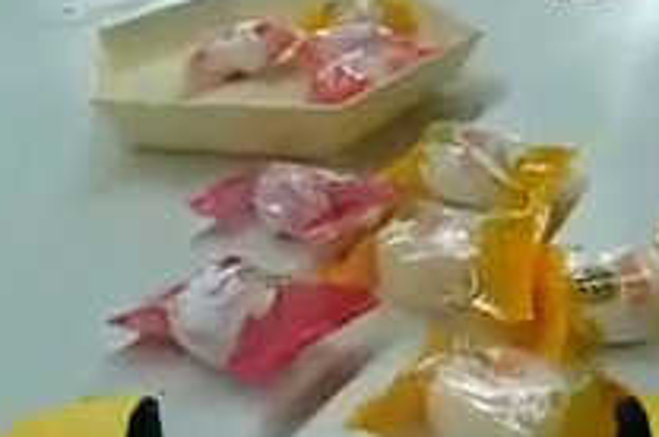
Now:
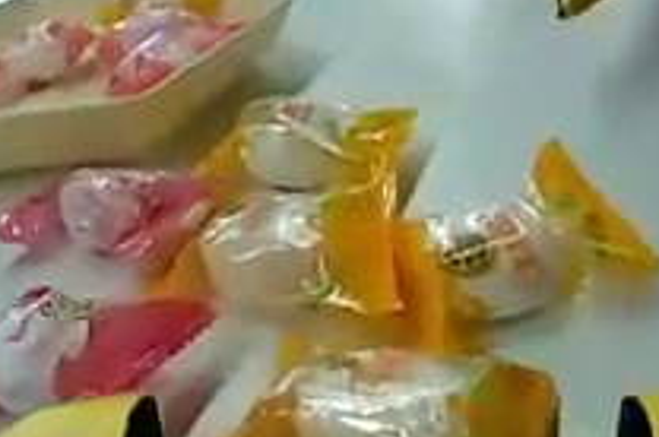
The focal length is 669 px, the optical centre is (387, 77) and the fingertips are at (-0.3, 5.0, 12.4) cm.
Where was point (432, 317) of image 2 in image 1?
[555, 331]
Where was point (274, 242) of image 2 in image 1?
[438, 249]
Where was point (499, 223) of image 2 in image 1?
[626, 262]
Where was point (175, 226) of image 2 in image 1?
[355, 223]
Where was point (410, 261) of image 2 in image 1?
[547, 282]
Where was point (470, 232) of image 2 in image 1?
[601, 266]
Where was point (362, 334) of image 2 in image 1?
[496, 335]
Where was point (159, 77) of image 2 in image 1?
[356, 90]
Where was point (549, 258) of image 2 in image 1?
out of view
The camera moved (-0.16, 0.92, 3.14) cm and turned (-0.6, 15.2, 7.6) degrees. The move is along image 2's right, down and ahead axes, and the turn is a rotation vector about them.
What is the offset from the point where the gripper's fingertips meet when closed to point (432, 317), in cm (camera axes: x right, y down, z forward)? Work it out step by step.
Same point in image 1: (555, 331)
Lens distortion: too large to triangulate
Depth ≈ 14.4 cm
Right of the camera ≈ 1.0 cm
Down from the camera ≈ 5.4 cm
From the fingertips = (right, down, depth) - fingertips = (1.0, 5.4, 14.4) - (-0.3, 5.0, 12.4) = (1.3, 0.4, 2.0) cm
Is that point where the fingertips would close? no
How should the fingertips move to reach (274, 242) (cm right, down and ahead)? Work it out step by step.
Same point in image 1: (438, 249)
Lens distortion: small
Without the rotation = (438, 249) rotated by (0.6, -15.2, -7.6) degrees = (282, 247)
Shift in x = 282 - 274 = 8 px, too small to triangulate
Depth ≈ 15.8 cm
Right of the camera ≈ -2.8 cm
Down from the camera ≈ 4.0 cm
From the fingertips = (right, down, depth) - fingertips = (-2.8, 4.0, 15.8) - (-0.3, 5.0, 12.4) = (-2.5, -1.0, 3.4) cm
Is that point where the fingertips would close? no
